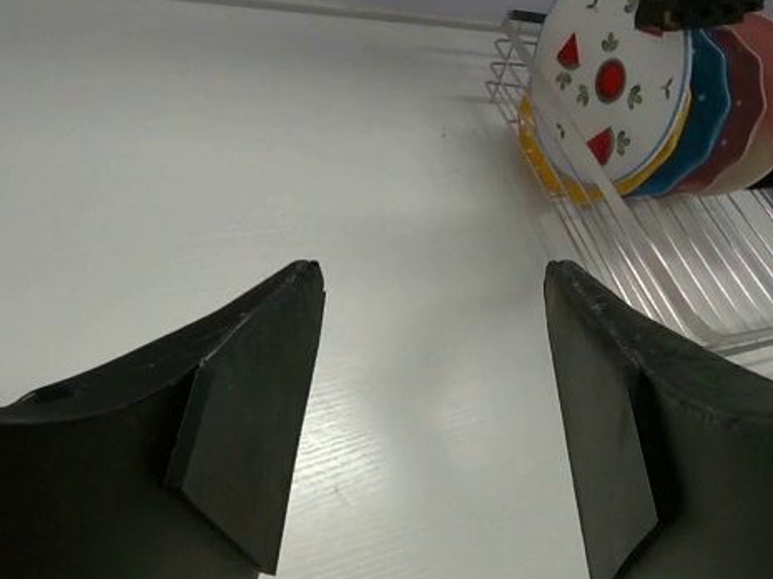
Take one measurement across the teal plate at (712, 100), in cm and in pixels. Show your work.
Actual size ≈ 14.4 cm
Opposite edges: (663, 193), (719, 51)
Size in the image = √((719 - 663)² + (193 - 51)²) = 153 px
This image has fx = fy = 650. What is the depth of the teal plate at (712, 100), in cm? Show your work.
Distance = focal length × actual size / size in the image = 650 × 14.4 / 153 = 61.2 cm
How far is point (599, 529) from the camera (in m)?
0.098
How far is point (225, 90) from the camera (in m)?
0.596
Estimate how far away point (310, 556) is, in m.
0.371
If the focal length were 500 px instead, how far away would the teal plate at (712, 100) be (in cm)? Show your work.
Distance = focal length × actual size / size in the image = 500 × 14.4 / 153 = 47.1 cm
